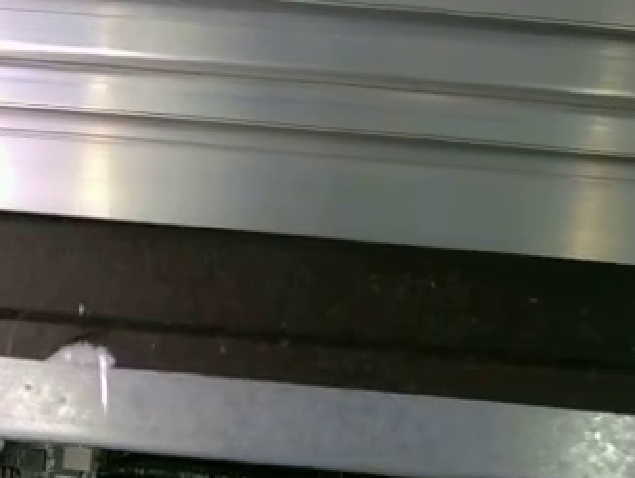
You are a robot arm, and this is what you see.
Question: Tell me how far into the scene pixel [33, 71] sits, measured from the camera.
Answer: It's roughly 244 millimetres from the lens.

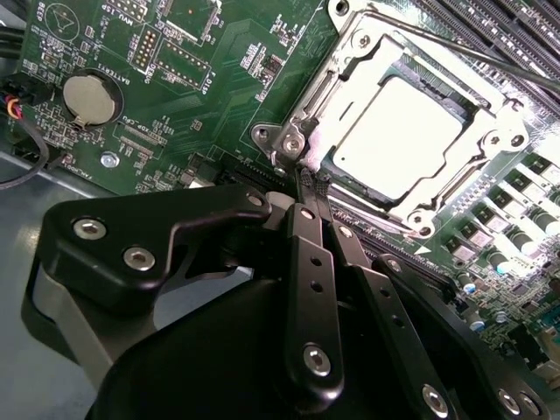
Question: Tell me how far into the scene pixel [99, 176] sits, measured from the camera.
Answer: It's roughly 160 millimetres from the lens.

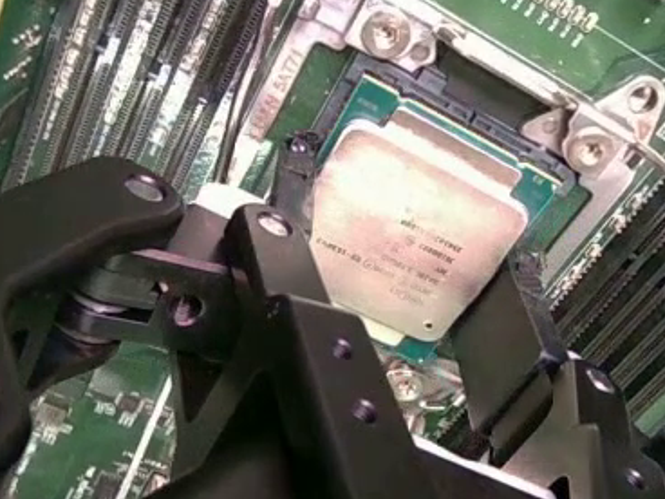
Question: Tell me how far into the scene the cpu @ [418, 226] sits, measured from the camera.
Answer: It's roughly 146 millimetres from the lens.

